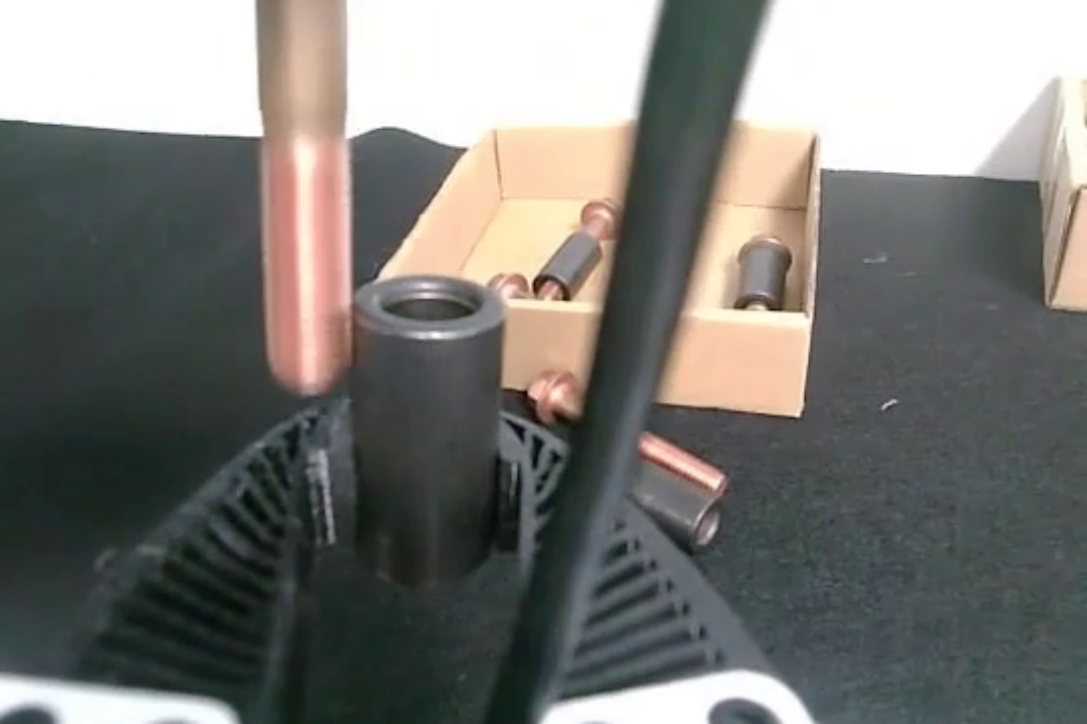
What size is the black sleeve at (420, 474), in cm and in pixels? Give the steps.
Physical span ~ 4.1 cm
Endpoints: (414, 586), (431, 276)
Span in pixels = sqrt((431 - 414)**2 + (586 - 276)**2) = 310 px
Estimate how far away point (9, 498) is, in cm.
32.9
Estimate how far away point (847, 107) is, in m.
0.405
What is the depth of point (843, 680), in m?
0.222
